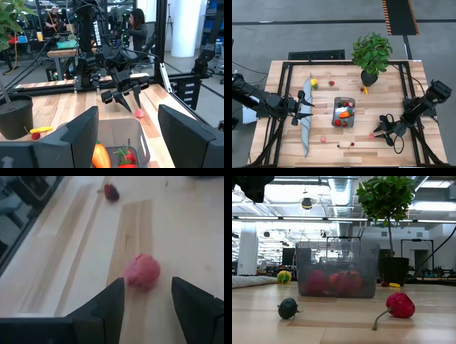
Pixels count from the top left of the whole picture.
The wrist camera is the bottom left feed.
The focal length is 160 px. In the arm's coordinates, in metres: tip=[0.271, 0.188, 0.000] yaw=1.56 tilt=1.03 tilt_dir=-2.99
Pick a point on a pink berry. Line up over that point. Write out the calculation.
Pink berry: at (142, 270)
Going straight down, the gripper lands at: (153, 294)
Gap right in the picture ≈ -0.004 m
Gap up in the picture ≈ 0.009 m
Picture right, in the arm's axes = (cos(yaw), sin(yaw)) = (cos(1.56), sin(1.56)) = (0.011, 1.000)
Picture up, in the arm's axes = (-sin(yaw), cos(yaw)) = (-1.000, 0.011)
Move = gap right × picture right + gap up × picture up = -0.004 × (0.011, 1.000) + 0.009 × (-1.000, 0.011) = (-0.009, -0.004) m
New position = tip + move = (0.271, 0.188) + (-0.009, -0.004) = (0.262, 0.184) m
Distance to move = √((-0.009)² + (-0.004)²) = 0.010 m
Lined up already (within 0.02 m)? 0.010 < 0.02, so yes
